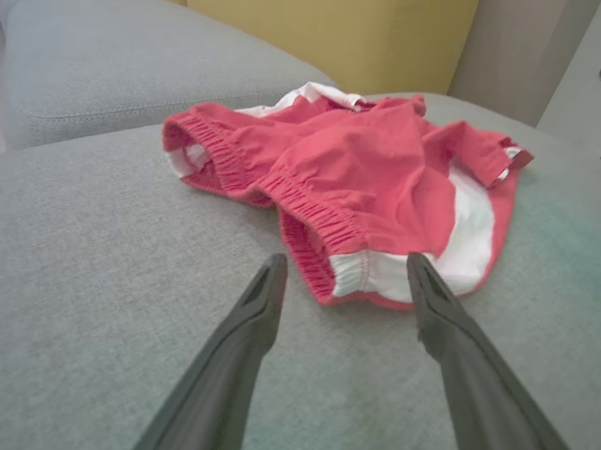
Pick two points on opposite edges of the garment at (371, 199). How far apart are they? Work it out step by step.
Physical size ≈ 24.2 cm
Endpoints: (180, 177), (510, 215)
Size in pixels = √((510 - 180)² + (215 - 177)²) = 332 px
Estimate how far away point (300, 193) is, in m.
0.15
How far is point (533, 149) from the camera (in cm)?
39.6
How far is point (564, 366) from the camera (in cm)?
16.8
